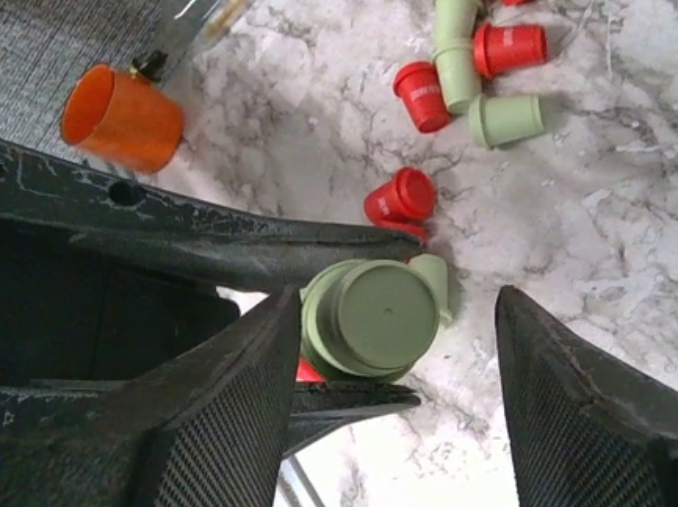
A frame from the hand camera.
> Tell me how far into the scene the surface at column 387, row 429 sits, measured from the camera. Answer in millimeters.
about 394 millimeters
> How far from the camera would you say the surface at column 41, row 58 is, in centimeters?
about 70 centimeters
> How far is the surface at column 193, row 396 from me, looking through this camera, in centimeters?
about 9 centimeters
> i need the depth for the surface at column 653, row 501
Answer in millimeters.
about 52 millimeters
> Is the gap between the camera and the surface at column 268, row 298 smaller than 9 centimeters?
no
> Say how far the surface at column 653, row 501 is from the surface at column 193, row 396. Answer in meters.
about 0.06 meters
